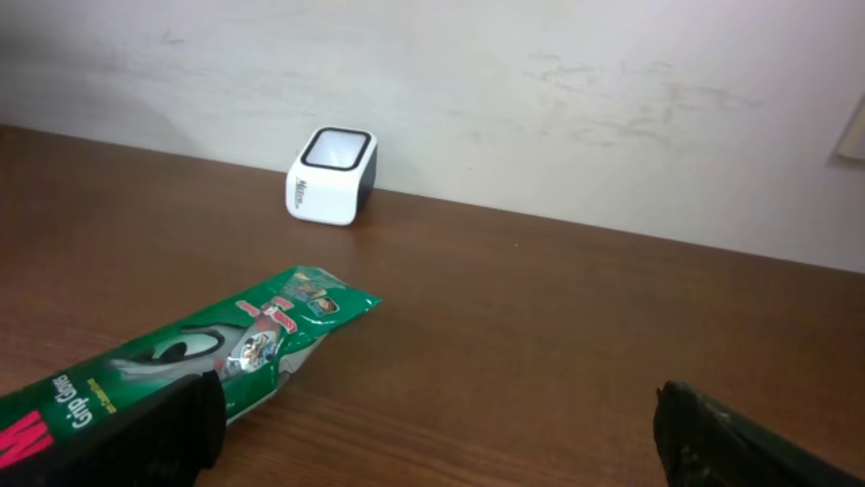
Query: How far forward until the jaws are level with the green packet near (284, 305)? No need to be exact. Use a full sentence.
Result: The gripper's remaining advance to be level with the green packet near (284, 305) is 20 cm.
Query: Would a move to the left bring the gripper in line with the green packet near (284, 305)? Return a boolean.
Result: true
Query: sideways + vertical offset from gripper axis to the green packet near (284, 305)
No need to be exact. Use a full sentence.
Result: The in-plane displacement from the gripper axis to the green packet near (284, 305) amounts to 11 cm left and 10 cm down.
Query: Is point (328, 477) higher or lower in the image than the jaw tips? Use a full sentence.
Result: Point (328, 477) is lower in the image.
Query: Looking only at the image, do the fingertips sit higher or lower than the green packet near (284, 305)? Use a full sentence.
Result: In the image, the fingertips appear lower than the green packet near (284, 305).
